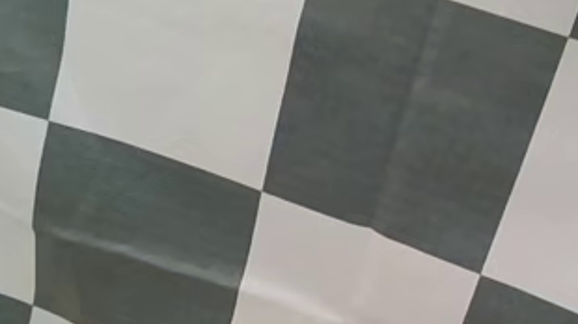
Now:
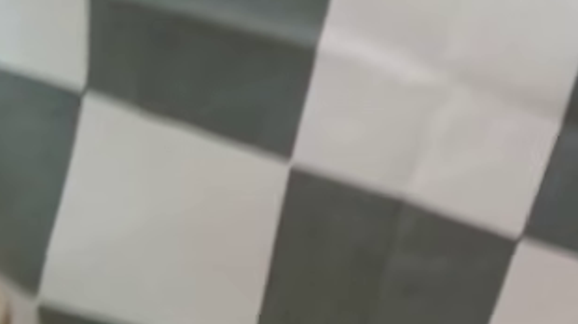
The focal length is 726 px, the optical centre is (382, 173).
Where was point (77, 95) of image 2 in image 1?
[26, 312]
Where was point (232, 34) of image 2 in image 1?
[163, 274]
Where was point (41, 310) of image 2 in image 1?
out of view
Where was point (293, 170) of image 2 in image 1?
out of view
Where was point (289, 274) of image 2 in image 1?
out of view
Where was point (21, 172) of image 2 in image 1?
out of view
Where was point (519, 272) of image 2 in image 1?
out of view
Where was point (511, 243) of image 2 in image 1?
out of view
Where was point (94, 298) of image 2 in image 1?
out of view
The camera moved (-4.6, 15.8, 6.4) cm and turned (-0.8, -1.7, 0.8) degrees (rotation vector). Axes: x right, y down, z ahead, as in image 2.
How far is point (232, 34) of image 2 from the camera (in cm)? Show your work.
Same point in image 1: (163, 274)
Lens distortion: small
Without the rotation = (163, 274) rotated by (0.8, 1.7, -0.8) degrees = (188, 266)
Parallax in y = 266 − 34 = 232 px
Pixels from centre = 266 − 173 = 93 px
Depth = (focal length × move down − pixels from centre × move ahead) / parallax = (726 × 15.8 − 93 × 6.4) / 232 = (11470.8 − 595.2) / 232 = 10875.6 / 232 = 46.9 cm
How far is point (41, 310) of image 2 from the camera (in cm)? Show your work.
Same point in image 1: out of view, so can't triangulate
Depth ≈ 53.2 cm
